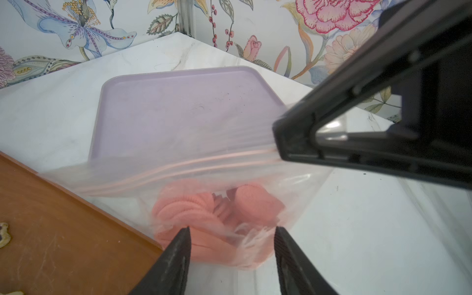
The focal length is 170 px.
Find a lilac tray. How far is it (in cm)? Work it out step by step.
Position in the image: (150, 105)
Edge pixels: (96, 121), (265, 81)
Size in the image = √((265 - 96)² + (121 - 81)²) = 174 px
Actual size ≈ 31.4 cm
Distance = focal length × actual size / size in the image = 170 × 31.4 / 174 = 30.7 cm
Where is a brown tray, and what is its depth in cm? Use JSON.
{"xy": [72, 251], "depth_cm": 15.1}
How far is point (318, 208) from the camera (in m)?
0.21
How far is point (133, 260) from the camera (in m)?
0.15
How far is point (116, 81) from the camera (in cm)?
30.7
